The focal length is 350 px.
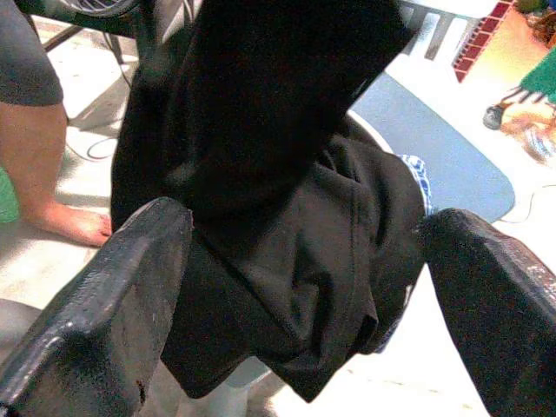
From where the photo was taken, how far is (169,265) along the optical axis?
0.081 metres

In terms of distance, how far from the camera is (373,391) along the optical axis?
77.0 centimetres

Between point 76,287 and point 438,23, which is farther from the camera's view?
point 438,23

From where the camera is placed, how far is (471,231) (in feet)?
0.265

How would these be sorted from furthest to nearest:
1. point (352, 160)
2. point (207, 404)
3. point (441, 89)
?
point (441, 89)
point (207, 404)
point (352, 160)

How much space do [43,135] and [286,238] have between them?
677 mm

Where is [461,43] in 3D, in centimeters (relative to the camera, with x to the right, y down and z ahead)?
(61.5, -53.5, 116.6)

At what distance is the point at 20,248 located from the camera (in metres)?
0.877

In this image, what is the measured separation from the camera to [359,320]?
0.255m

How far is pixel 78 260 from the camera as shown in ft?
2.889

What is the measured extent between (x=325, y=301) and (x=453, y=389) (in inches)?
29.97

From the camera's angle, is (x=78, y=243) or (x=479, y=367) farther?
(x=78, y=243)

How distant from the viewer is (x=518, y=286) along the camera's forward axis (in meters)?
0.065

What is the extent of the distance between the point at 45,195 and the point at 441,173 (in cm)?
84.8

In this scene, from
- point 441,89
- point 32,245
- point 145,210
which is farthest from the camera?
point 441,89

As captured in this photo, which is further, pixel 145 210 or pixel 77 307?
pixel 145 210

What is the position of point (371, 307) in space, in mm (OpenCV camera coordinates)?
(71, 76, 265)

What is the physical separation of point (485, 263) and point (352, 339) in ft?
0.659

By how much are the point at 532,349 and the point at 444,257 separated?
0.102 ft

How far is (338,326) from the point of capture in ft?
0.791

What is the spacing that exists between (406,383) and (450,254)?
84.4 cm

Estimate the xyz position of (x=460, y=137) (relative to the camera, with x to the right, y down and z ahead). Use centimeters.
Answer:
(18.8, -6.9, 36.0)

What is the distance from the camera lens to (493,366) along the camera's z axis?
0.071 meters
